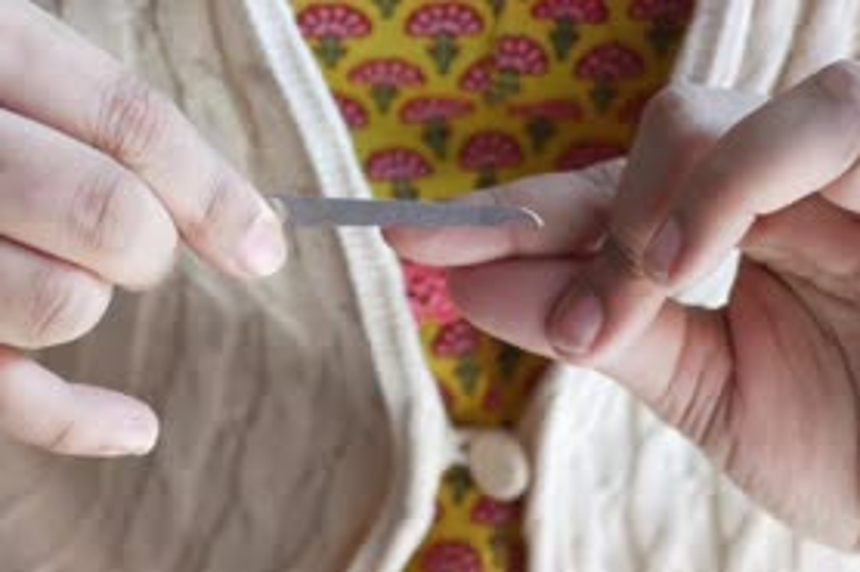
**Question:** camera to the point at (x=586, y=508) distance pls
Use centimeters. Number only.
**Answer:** 72.4

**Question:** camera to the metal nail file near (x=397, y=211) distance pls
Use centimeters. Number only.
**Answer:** 61.1

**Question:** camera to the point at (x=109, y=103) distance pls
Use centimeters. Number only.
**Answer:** 59.5

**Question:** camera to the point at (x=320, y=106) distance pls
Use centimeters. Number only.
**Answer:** 70.1

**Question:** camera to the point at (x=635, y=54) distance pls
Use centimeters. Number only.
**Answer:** 71.5

